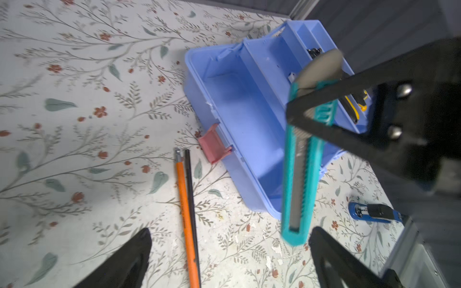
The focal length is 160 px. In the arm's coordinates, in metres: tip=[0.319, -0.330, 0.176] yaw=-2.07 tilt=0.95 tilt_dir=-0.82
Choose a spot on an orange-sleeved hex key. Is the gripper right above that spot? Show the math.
Orange-sleeved hex key: at (185, 211)
Going straight down, the gripper lands at: (183, 227)
Error right in the picture: about 0.001 m
Error up in the picture: about 0.020 m
Picture right, in the arm's axes = (cos(yaw), sin(yaw)) = (cos(-2.07), sin(-2.07)) = (-0.479, -0.878)
Picture up, in the arm's axes = (-sin(yaw), cos(yaw)) = (0.878, -0.479)
Move = error right * picture right + error up * picture up = 0.001 * (-0.479, -0.878) + 0.020 * (0.878, -0.479) = (0.017, -0.010) m
Target = tip + move = (0.319, -0.330) + (0.017, -0.010) = (0.336, -0.340) m
Length of the move = sqrt(0.017^2 + (-0.010)^2) = 0.01972 m
Lined up (within 0.02 m)? 0.01972 < 0.02, so yes
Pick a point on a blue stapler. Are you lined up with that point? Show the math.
Blue stapler: at (373, 211)
Going straight down, the gripper lands at: (183, 227)
Error right in the picture: about 0.395 m
Error up in the picture: about 0.023 m
Picture right, in the arm's axes = (cos(yaw), sin(yaw)) = (cos(-2.07), sin(-2.07)) = (-0.479, -0.878)
Picture up, in the arm's axes = (-sin(yaw), cos(yaw)) = (0.878, -0.479)
Move = error right * picture right + error up * picture up = 0.395 * (-0.479, -0.878) + 0.023 * (0.878, -0.479) = (-0.169, -0.358) m
Target = tip + move = (0.319, -0.330) + (-0.169, -0.358) = (0.150, -0.688) m
Length of the move = sqrt((-0.169)^2 + (-0.358)^2) = 0.396 m
Lined up (within 0.02 m)? 0.396 >= 0.02, so no
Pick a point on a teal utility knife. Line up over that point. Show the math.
Teal utility knife: at (299, 174)
Going straight down, the gripper lands at: (183, 227)
Error right in the picture: about 0.067 m
Error up in the picture: about 0.042 m
Picture right, in the arm's axes = (cos(yaw), sin(yaw)) = (cos(-2.07), sin(-2.07)) = (-0.479, -0.878)
Picture up, in the arm's axes = (-sin(yaw), cos(yaw)) = (0.878, -0.479)
Move = error right * picture right + error up * picture up = 0.067 * (-0.479, -0.878) + 0.042 * (0.878, -0.479) = (0.005, -0.079) m
Target = tip + move = (0.319, -0.330) + (0.005, -0.079) = (0.324, -0.409) m
Length of the move = sqrt(0.005^2 + (-0.079)^2) = 0.079 m
Lined up to begin with (within 0.02 m)? 0.079 >= 0.02, so no
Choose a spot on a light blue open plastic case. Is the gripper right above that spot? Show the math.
Light blue open plastic case: at (239, 112)
Going straight down, the gripper lands at: (183, 227)
Error right in the picture: about 0.092 m
Error up in the picture: about 0.201 m
Picture right, in the arm's axes = (cos(yaw), sin(yaw)) = (cos(-2.07), sin(-2.07)) = (-0.479, -0.878)
Picture up, in the arm's axes = (-sin(yaw), cos(yaw)) = (0.878, -0.479)
Move = error right * picture right + error up * picture up = 0.092 * (-0.479, -0.878) + 0.201 * (0.878, -0.479) = (0.132, -0.177) m
Target = tip + move = (0.319, -0.330) + (0.132, -0.177) = (0.451, -0.507) m
Length of the move = sqrt(0.132^2 + (-0.177)^2) = 0.221 m
Lined up (within 0.02 m)? 0.221 >= 0.02, so no
